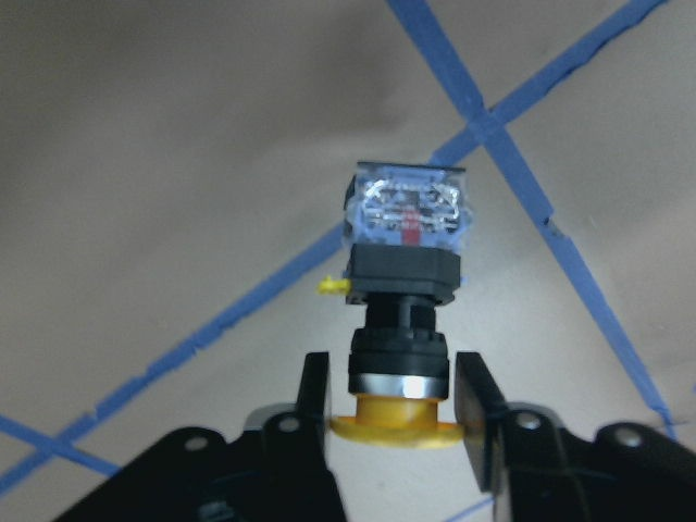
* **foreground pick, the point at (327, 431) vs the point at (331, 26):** the point at (327, 431)
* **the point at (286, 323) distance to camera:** 221 mm
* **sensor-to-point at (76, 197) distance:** 174 mm
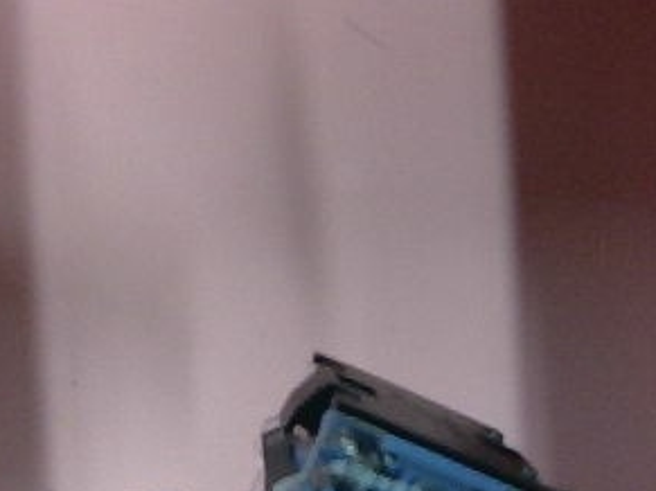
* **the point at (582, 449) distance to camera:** 234 mm
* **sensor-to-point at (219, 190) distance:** 216 mm
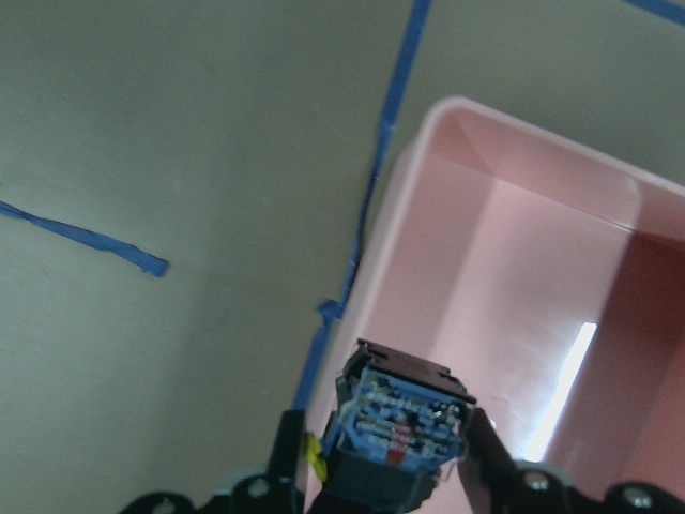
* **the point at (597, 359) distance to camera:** 326 mm
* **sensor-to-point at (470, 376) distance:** 321 mm
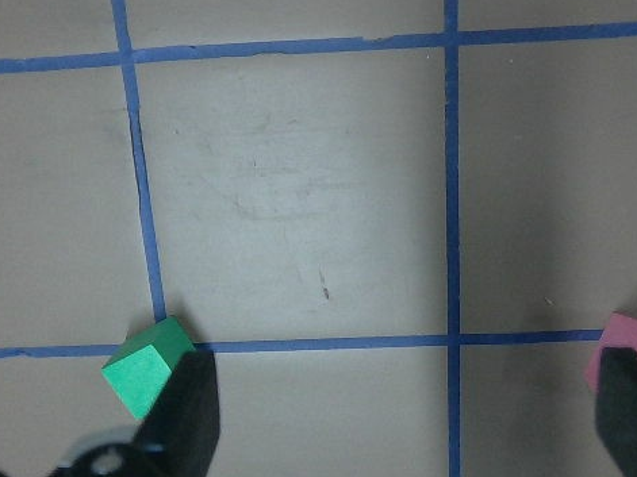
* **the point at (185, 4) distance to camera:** 457 mm
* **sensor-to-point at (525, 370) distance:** 519 mm
